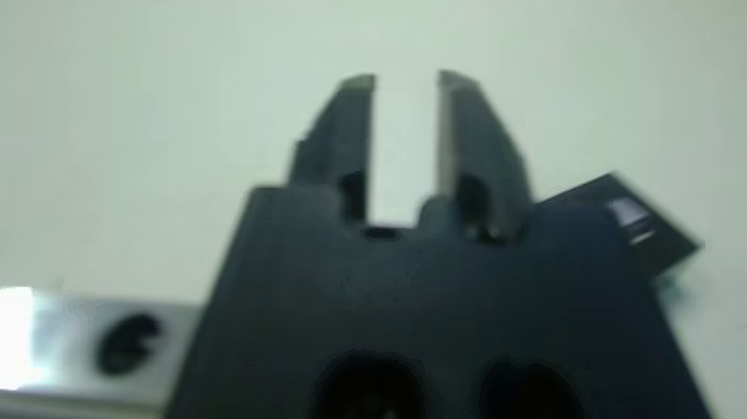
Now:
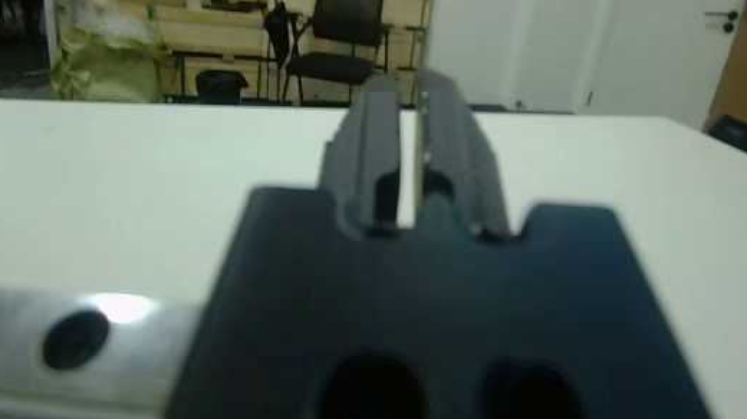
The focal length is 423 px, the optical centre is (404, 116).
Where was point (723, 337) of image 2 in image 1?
[707, 119]
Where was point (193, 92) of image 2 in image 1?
out of view
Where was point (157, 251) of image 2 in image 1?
[86, 124]
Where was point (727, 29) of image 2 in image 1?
out of view
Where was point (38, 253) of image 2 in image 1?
out of view
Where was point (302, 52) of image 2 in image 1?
out of view
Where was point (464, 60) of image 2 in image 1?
out of view
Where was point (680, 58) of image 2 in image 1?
out of view
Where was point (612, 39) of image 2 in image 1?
out of view
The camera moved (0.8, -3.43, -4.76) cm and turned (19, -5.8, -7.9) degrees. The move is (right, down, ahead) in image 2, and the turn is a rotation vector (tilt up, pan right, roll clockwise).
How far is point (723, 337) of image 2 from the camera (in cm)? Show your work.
Same point in image 1: (707, 119)
Lens distortion: small
Without the rotation = (707, 119) rotated by (-19, 5.8, 7.9) degrees = (792, 326)
Disparity in x = 792 - 723 = 69 px
Pixels from centre = 792 - 404 = 388 px
Depth = (focal length × move right - pixels from centre × move ahead) / disparity = (423 × 0.8 - 388 × (-4.76)) / 69 = (338.4 - (-1846.88)) / 69 = 2185.28 / 69 = 31.7 cm
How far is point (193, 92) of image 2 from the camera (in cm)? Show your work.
Same point in image 1: out of view, so can't triangulate
Estimated depth ≈ 252.3 cm
